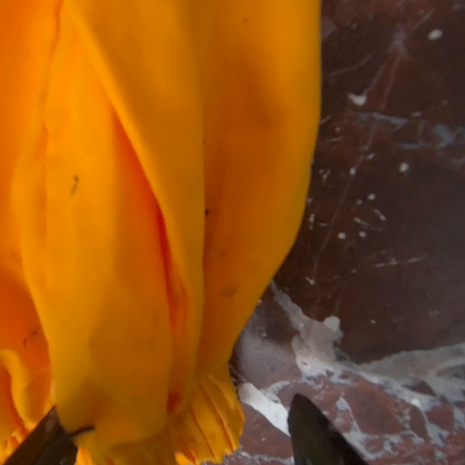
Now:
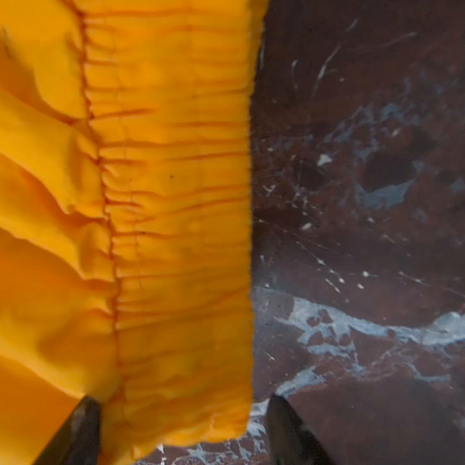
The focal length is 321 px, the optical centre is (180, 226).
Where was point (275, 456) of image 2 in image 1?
on the gripper
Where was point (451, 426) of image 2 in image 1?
out of view
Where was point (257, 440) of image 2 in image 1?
[461, 410]
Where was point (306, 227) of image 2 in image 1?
out of view
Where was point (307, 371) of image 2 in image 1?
out of view
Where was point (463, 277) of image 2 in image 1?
out of view
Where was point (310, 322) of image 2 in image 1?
out of view
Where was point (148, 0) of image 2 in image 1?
out of view
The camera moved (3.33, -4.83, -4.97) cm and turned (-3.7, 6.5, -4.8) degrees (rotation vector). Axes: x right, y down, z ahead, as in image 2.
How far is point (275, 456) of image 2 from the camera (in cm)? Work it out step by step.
In image 1: it moves with the camera, so can't triangulate
Depth by eye ≈ 8.4 cm
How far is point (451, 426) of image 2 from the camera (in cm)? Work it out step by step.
In image 1: out of view, so can't triangulate
Depth by eye ≈ 14.1 cm
